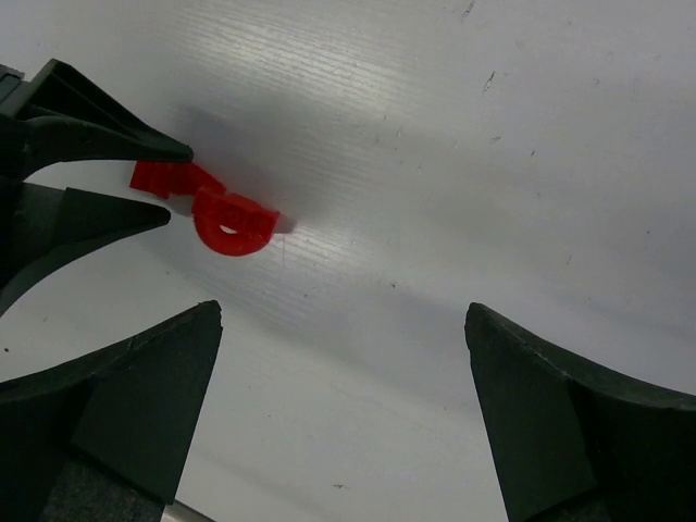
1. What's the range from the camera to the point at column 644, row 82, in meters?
0.199 meters
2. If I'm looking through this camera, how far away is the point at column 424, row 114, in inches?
9.0 inches
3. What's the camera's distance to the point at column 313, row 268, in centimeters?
26.9 centimeters
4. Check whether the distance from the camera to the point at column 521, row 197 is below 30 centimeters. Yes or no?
yes
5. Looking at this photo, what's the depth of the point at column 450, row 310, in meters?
0.250 meters
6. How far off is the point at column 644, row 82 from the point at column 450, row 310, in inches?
5.8 inches
